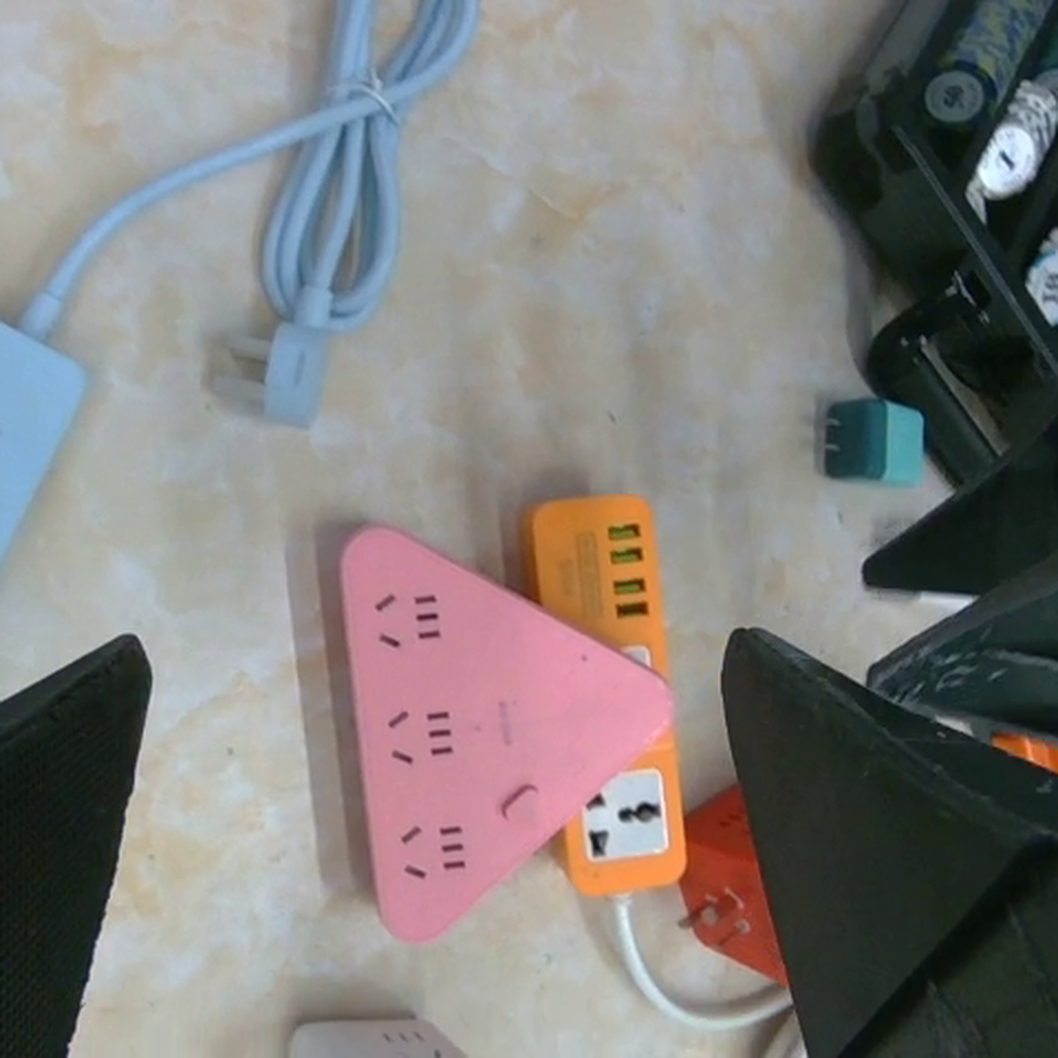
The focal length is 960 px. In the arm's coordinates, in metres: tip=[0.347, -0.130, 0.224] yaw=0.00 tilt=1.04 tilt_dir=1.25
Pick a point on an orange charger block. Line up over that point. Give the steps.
Orange charger block: pixel (591, 549)
Spot straight below the gripper: (157, 629)
Error right in the image ≈ 0.160 m
Error up in the image ≈ 0.031 m
Image right, in the arm's axes = (cos(yaw), sin(yaw)) = (cos(0.00), sin(0.00)) = (1.000, 0.000)
Image up, in the arm's axes = (-sin(yaw), cos(yaw)) = (0.000, 1.000)
Move = error right × image right + error up × image up = 0.160 × (1.000, 0.000) + 0.031 × (0.000, 1.000) = (0.160, 0.031) m
Goal = tip + move = (0.347, -0.130) + (0.160, 0.031) = (0.507, -0.099) m
Length of the move = √(0.160² + 0.031²) = 0.163 m
Lined up to begin with (within 0.02 m)? 0.163 ≥ 0.02, so no
